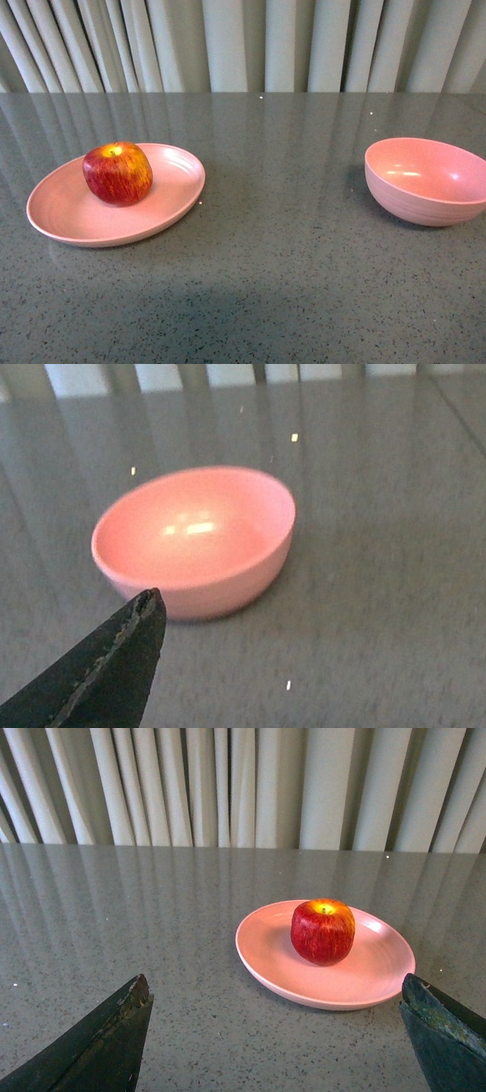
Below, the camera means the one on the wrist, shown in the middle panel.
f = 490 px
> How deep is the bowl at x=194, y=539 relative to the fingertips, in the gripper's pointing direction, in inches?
9.4
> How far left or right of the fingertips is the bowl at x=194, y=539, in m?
0.098 to the left
